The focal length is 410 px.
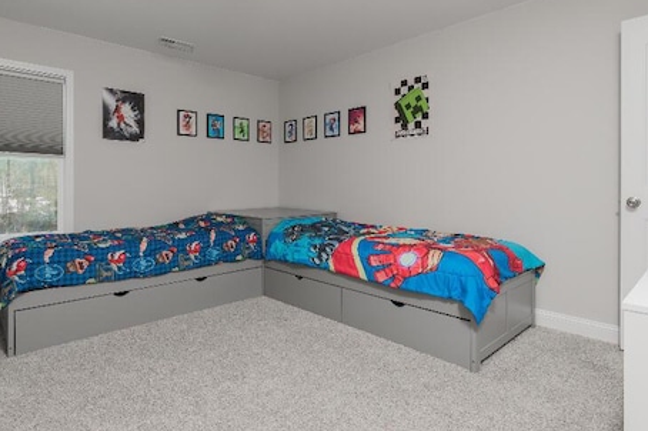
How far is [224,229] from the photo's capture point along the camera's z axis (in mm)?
3471

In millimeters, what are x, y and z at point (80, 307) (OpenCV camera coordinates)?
(-1575, 591, 2591)

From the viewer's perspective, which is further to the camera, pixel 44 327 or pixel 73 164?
pixel 73 164

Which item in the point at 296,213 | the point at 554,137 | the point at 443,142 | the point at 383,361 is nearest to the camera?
the point at 383,361

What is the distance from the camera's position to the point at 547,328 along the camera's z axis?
3.02 metres

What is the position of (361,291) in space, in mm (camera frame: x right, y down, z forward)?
(246, 513, 2884)

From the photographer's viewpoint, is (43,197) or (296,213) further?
(296,213)

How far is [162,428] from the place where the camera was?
171cm

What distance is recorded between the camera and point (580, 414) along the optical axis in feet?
6.40

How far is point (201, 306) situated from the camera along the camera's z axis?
3231 millimetres

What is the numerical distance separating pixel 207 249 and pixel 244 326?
700mm

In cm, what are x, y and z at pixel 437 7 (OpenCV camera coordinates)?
(82, -152, 302)

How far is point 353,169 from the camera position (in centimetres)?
420

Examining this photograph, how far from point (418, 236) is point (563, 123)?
1232mm

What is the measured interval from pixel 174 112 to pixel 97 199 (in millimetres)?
1130

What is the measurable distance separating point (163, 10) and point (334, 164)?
86.0 inches

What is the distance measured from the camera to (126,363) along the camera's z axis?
2.29m

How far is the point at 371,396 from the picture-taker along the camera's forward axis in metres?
2.04

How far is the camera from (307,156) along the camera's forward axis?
15.3ft

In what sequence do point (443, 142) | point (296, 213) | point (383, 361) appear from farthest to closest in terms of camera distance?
point (296, 213) → point (443, 142) → point (383, 361)

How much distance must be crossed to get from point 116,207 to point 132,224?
8.9 inches

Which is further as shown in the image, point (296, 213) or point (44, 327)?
point (296, 213)

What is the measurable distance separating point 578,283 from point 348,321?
153cm
